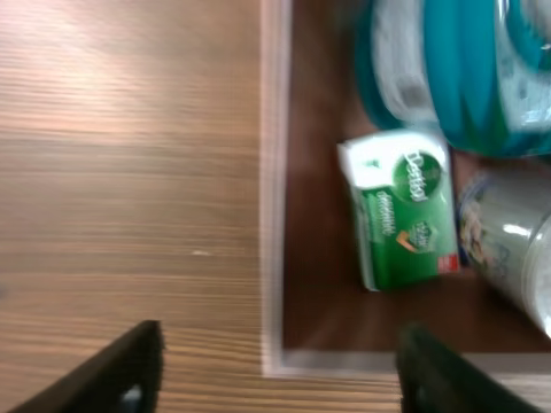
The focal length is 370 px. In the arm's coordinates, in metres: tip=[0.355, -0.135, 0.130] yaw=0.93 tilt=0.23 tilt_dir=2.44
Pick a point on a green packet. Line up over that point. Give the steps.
Green packet: at (394, 161)
Where the gripper would land: (277, 210)
Gap right in the image ≈ 0.062 m
Gap up in the image ≈ 0.034 m
Image right, in the arm's axes = (cos(yaw), sin(yaw)) = (cos(0.93), sin(0.93)) = (0.598, 0.802)
Image up, in the arm's axes = (-sin(yaw), cos(yaw)) = (-0.802, 0.598)
Move = gap right × image right + gap up × image up = 0.062 × (0.598, 0.802) + 0.034 × (-0.802, 0.598) = (0.010, 0.070) m
Goal = tip + move = (0.355, -0.135) + (0.010, 0.070) = (0.365, -0.065) m
Distance to move = √(0.010² + 0.070²) = 0.071 m
Lined up before moving (within 0.02 m)? 0.071 ≥ 0.02, so no
